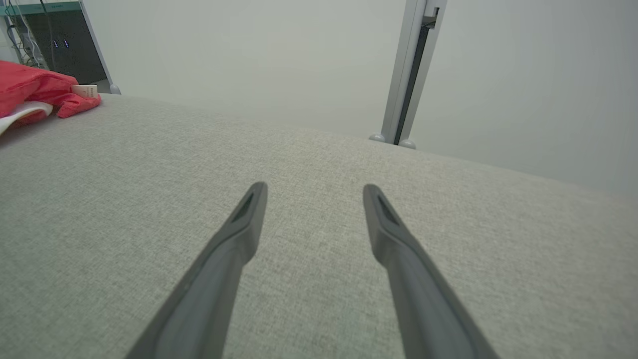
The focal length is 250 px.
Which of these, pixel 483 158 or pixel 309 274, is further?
pixel 483 158

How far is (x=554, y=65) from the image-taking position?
0.392 metres

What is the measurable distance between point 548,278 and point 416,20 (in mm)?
464

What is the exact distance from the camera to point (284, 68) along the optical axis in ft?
1.910

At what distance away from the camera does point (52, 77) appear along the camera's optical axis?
29.7 centimetres

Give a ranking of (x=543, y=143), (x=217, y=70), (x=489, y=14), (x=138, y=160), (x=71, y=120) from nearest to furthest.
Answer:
(x=138, y=160) < (x=71, y=120) < (x=489, y=14) < (x=543, y=143) < (x=217, y=70)

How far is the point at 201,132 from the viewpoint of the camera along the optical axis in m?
0.286

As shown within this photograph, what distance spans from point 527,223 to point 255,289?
201 mm

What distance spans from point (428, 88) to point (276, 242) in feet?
1.549

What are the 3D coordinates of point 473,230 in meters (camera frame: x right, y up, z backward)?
(0.110, -0.038, -0.170)

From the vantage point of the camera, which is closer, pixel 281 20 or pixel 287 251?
pixel 287 251

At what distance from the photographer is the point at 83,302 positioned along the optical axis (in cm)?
11.7

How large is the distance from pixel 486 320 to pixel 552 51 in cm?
49.0

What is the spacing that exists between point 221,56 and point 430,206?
2.146 ft

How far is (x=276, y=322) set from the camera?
0.377 ft

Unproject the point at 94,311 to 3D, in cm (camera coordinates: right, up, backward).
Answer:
(-11.1, -6.7, -11.4)

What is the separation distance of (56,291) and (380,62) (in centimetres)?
54.8

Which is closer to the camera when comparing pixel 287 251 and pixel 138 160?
pixel 287 251

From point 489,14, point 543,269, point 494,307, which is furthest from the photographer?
point 489,14

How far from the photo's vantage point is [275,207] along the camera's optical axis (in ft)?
0.588

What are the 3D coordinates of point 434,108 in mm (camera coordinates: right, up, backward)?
(242, 142, -504)

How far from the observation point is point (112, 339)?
10.5 centimetres

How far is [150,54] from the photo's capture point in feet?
2.372
